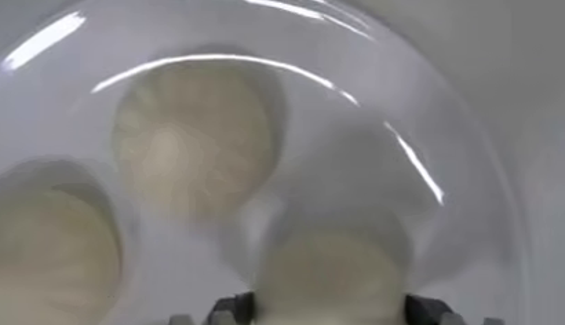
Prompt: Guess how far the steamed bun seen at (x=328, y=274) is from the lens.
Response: The depth is 22.3 centimetres.

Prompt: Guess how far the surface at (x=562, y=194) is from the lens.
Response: The depth is 24.1 centimetres.

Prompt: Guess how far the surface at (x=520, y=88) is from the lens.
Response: The depth is 25.1 centimetres.

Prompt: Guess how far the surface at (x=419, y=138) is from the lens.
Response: The depth is 23.6 centimetres.

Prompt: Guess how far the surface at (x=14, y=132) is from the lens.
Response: The depth is 24.8 centimetres.

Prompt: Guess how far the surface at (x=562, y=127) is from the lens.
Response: The depth is 24.6 centimetres.

